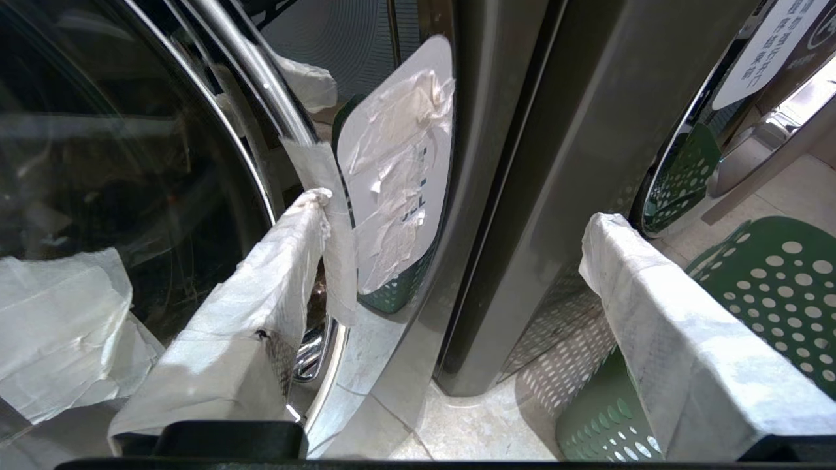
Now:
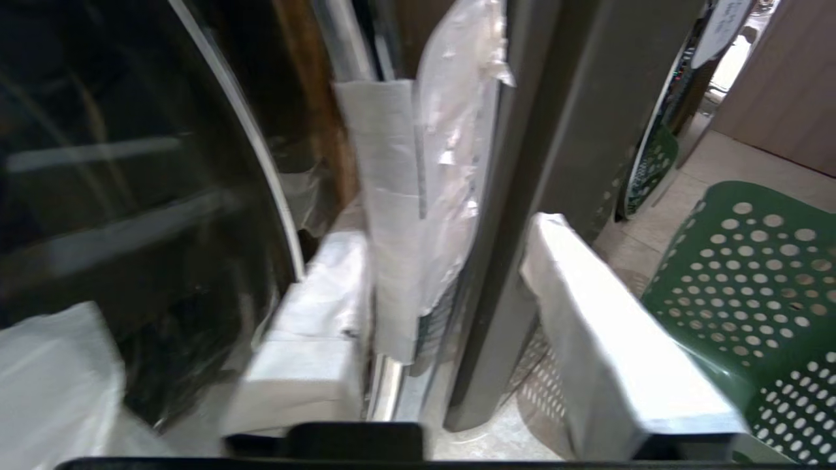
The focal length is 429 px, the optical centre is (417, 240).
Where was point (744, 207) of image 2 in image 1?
[794, 247]
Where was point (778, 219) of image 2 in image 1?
[827, 266]
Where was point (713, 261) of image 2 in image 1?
[748, 294]
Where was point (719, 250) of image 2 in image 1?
[757, 284]
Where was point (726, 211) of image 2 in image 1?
[773, 248]
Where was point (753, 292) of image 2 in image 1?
[784, 333]
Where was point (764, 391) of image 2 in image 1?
hidden
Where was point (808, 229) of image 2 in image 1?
out of view
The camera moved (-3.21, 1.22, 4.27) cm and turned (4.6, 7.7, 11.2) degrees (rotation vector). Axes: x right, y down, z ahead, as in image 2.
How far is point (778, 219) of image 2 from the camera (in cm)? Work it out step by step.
Same point in image 1: (827, 266)
Lens distortion: small
With the camera's turn undone = (827, 266) rotated by (-4.6, -7.7, -11.2) degrees = (730, 229)
Parallax in x = 730 − 778 = -48 px
Pixels from centre = 730 − 417 = 313 px
Depth = (focal length × move right − pixels from centre × move ahead) / parallax = (429 × (-3.21) − 313 × 4.27) / (-48) = (-1377.09 − 1336.51) / (-48) = -2713.6 / (-48) = 56.5 cm
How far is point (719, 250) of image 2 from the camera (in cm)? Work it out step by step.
Same point in image 1: (757, 284)
Lens distortion: small
With the camera's turn undone = (757, 284) rotated by (-4.6, -7.7, -11.2) degrees = (678, 257)
Parallax in x = 678 − 719 = -41 px
Pixels from centre = 678 − 417 = 261 px
Depth = (focal length × move right − pixels from centre × move ahead) / parallax = (429 × (-3.21) − 261 × 4.27) / (-41) = (-1377.09 − 1114.47) / (-41) = -2491.56 / (-41) = 60.8 cm
